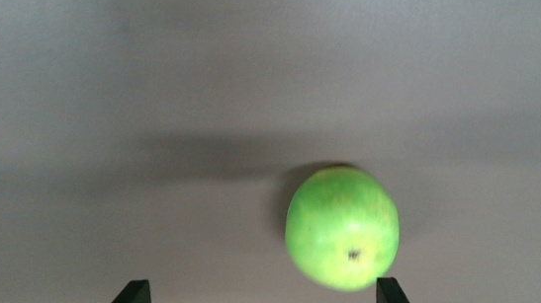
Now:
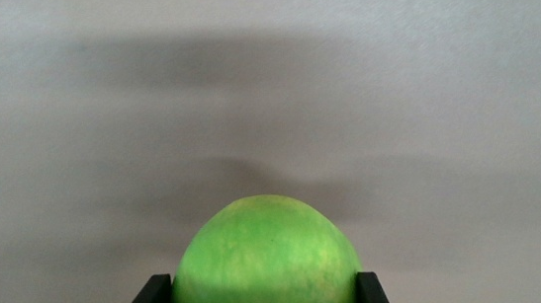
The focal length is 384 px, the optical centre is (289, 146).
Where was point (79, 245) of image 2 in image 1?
[135, 203]
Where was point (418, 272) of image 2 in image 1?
[430, 212]
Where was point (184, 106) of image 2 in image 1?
[226, 77]
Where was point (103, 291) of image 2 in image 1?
[158, 242]
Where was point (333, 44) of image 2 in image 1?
[359, 17]
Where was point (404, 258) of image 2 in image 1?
[418, 200]
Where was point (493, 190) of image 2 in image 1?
[495, 140]
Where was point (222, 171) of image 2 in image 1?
[260, 133]
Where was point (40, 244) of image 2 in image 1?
[99, 204]
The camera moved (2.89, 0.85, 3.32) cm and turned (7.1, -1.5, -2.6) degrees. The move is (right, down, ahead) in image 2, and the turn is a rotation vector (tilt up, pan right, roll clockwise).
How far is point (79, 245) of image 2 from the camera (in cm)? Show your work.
Same point in image 1: (135, 203)
Lens distortion: small
Corrected for the turn = (135, 203) rotated by (-7.1, 1.5, 2.6) degrees = (139, 245)
Disparity in x = 139 - 79 = 60 px
Pixels from centre = 139 - 289 = -150 px
Depth = (focal length · move right - pixels from centre · move ahead) / disparity = (384 · 2.89 - (-150) · 3.32) / 60 = (1109.76 - (-498)) / 60 = 1607.76 / 60 = 26.8 cm
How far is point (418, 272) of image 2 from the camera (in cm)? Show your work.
Same point in image 1: (430, 212)
Lens distortion: small
Corrected for the turn = (430, 212) rotated by (-7.1, 1.5, 2.6) degrees = (442, 270)
Disparity in x = 442 - 418 = 24 px
Pixels from centre = 442 - 289 = 153 px
Depth = (focal length · move right - pixels from centre · move ahead) / disparity = (384 · 2.89 - 153 · 3.32) / 24 = (1109.76 - 507.96) / 24 = 601.8 / 24 = 25.1 cm
